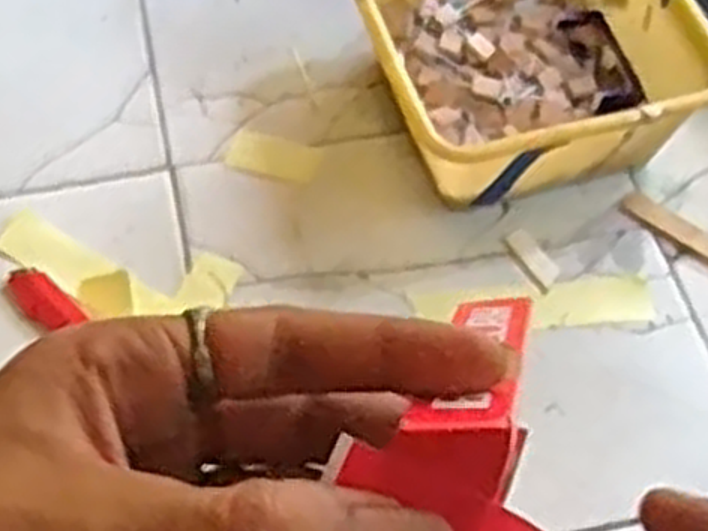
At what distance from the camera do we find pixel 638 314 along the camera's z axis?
0.953m

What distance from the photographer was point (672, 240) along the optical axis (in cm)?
99.0

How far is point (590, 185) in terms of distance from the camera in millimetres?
1012

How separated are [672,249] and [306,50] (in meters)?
0.380

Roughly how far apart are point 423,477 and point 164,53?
0.913 metres

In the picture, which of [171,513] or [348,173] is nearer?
[171,513]

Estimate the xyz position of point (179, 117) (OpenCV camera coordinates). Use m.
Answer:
(-0.158, -0.133, 1.054)

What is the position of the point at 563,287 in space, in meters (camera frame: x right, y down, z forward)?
(0.172, 0.018, 0.966)

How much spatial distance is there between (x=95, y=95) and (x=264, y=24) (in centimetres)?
17.5

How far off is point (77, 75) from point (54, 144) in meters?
0.074

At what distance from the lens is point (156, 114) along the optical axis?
1053 millimetres

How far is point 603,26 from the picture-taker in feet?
3.480

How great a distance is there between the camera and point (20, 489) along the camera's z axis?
0.218 metres

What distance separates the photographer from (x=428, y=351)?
0.809 ft

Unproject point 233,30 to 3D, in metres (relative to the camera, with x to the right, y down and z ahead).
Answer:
(-0.114, -0.222, 1.104)

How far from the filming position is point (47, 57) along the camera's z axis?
108.5 centimetres

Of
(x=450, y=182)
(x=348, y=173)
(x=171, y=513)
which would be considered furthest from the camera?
(x=348, y=173)

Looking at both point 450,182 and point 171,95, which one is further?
point 171,95

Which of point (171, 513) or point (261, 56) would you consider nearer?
point (171, 513)

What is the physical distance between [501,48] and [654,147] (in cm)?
15.9

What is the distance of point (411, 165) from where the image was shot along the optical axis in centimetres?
103.6

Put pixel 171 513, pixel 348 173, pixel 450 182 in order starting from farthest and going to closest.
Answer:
pixel 348 173 → pixel 450 182 → pixel 171 513

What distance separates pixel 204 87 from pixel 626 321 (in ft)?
1.408
